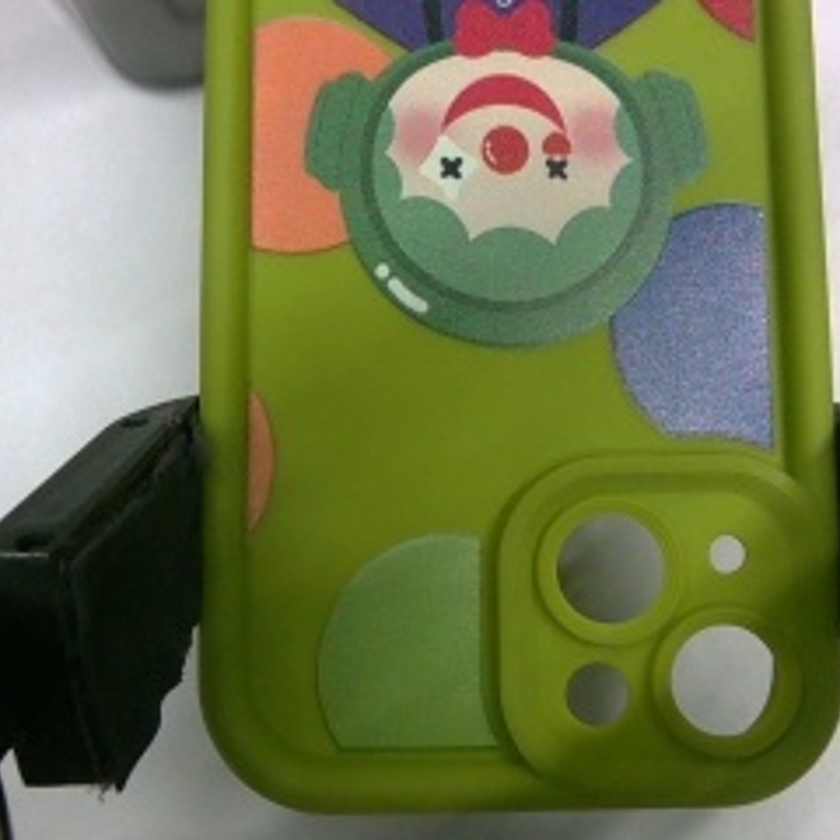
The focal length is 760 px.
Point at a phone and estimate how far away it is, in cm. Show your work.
Position in the image: (519, 516)
Edges: (204, 406), (831, 406)
Apparent size = 831 - 204 = 627 px
True size ≈ 6.8 cm
Depth = focal length × true size / apparent size = 760 × 6.8 / 627 = 8.2 cm
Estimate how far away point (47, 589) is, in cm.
6.0
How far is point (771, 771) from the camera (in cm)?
7.8
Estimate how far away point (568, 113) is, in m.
0.085
